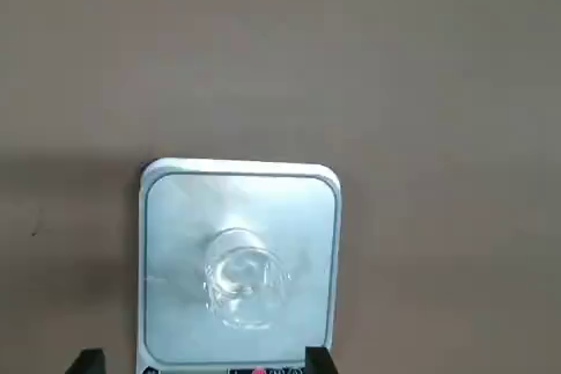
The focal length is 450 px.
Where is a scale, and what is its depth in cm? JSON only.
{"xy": [240, 234], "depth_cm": 31.3}
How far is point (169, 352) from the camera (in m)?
0.324
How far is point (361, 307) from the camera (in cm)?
37.0
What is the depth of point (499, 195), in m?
0.371
